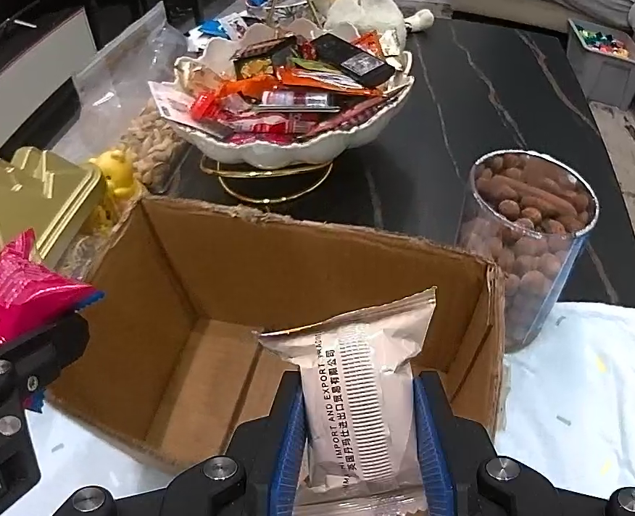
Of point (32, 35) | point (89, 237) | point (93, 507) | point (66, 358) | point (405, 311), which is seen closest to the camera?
point (93, 507)

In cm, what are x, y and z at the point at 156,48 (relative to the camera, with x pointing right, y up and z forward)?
(-21.7, 27.4, 51.9)

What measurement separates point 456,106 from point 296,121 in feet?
0.957

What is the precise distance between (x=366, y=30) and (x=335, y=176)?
0.778 feet

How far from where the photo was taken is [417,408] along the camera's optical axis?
10.3 cm

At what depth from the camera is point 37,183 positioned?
0.337m

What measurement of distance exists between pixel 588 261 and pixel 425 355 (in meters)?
0.231

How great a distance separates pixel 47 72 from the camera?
1.217 metres

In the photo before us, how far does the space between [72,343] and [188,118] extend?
0.334 m

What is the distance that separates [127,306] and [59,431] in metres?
0.163

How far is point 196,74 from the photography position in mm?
440

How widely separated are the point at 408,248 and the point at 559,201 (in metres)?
0.142

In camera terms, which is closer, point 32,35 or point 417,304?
point 417,304

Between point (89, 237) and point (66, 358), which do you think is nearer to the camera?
point (66, 358)

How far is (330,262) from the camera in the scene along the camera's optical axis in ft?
0.883

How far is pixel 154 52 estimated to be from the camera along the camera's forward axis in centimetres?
51.6

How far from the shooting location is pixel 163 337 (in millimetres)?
335

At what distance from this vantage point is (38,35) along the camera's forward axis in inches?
45.94

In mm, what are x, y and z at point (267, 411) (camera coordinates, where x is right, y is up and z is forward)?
(-40, -117, 329)

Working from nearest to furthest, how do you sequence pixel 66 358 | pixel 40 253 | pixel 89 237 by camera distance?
pixel 66 358, pixel 40 253, pixel 89 237

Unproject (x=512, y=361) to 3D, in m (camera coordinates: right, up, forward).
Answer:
(0.161, -0.087, 0.341)

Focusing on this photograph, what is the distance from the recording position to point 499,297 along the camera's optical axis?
0.704ft

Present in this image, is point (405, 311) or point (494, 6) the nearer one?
point (405, 311)
